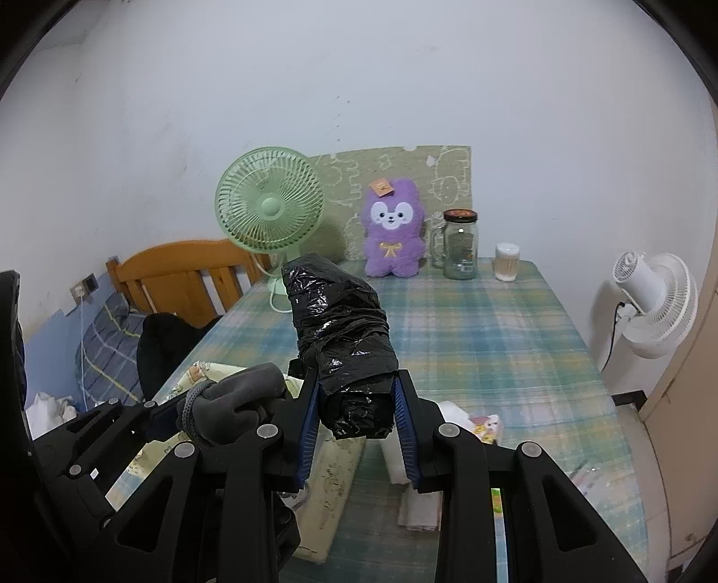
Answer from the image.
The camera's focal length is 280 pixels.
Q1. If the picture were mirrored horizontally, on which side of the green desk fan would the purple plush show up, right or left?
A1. left

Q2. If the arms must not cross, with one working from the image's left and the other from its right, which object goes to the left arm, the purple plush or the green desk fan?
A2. the green desk fan

